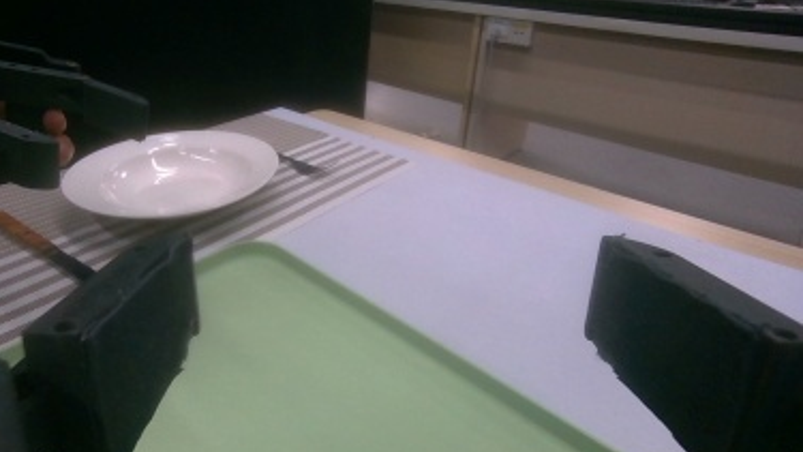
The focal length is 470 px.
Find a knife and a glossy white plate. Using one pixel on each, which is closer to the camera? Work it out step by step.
Knife: pixel (3, 221), depth ≈ 44.5 cm
Glossy white plate: pixel (176, 174), depth ≈ 52.5 cm
Depths: 44.5 < 52.5
Answer: knife
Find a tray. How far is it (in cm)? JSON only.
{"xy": [315, 393], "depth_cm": 28.3}
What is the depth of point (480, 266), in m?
0.407
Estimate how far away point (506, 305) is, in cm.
36.3
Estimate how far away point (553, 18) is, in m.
1.036
